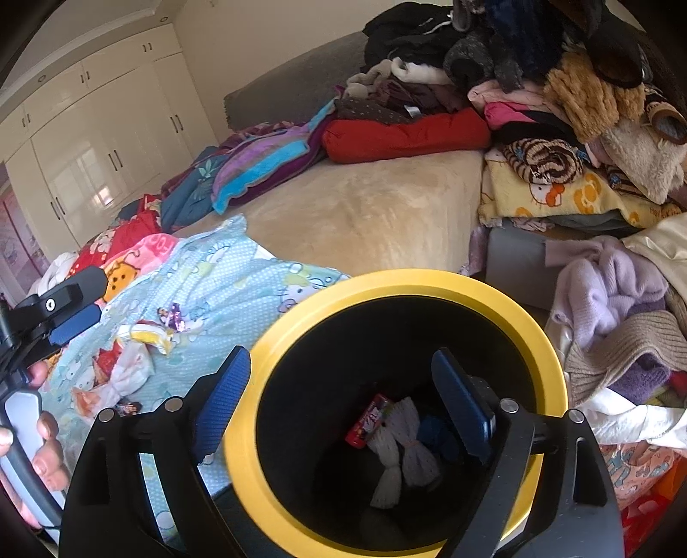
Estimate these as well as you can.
How much distance separates the camera from the point at (228, 141), in centimeters? Round it. Say it as you would aloud. One hundred twenty-six centimetres.
Which has more distance from the camera: the point at (266, 386) or the point at (288, 91)? The point at (288, 91).
Distance of the point at (266, 386) relative to the point at (228, 141), in centimeters? Round it. Say it as you would aloud. One hundred forty-nine centimetres.
Is it the point at (164, 169) or the point at (395, 463) that's closer to the camera? The point at (395, 463).
In terms of distance from the camera, does the point at (512, 133) exceed the point at (353, 155)? No.
